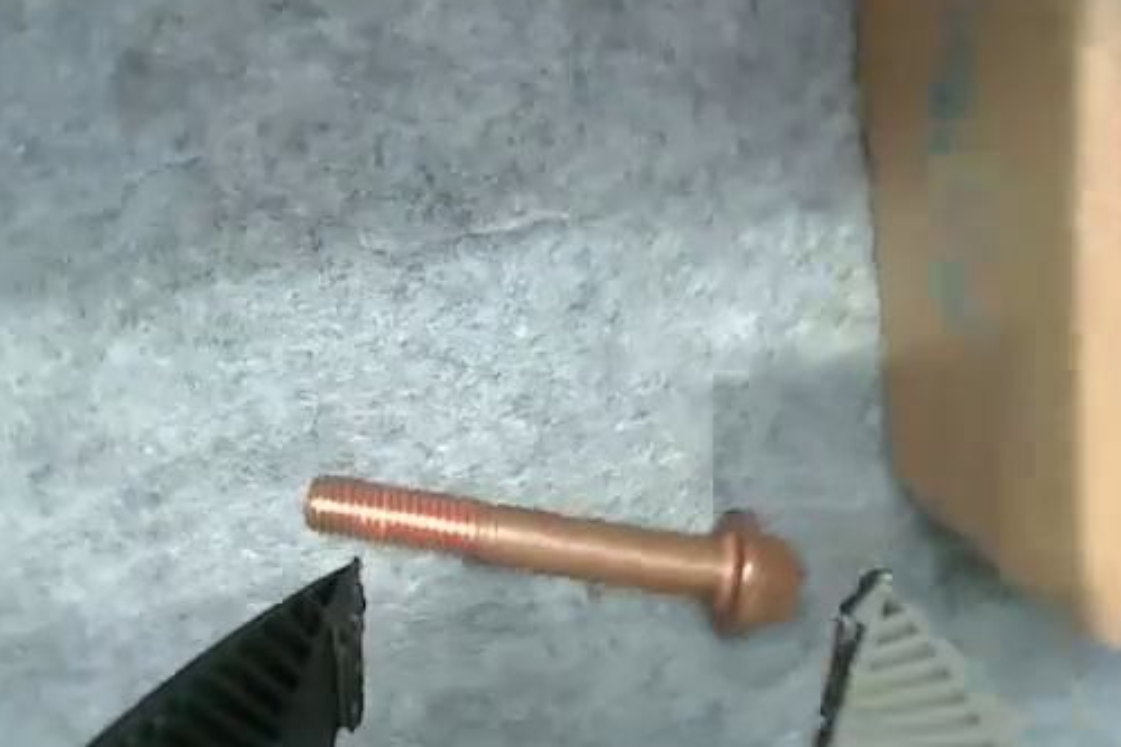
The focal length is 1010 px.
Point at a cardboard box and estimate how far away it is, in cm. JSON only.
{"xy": [998, 241], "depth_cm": 10.9}
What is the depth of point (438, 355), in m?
0.153
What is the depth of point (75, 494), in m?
0.162
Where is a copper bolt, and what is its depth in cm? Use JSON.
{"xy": [559, 548], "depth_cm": 16.0}
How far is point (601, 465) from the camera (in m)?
0.158
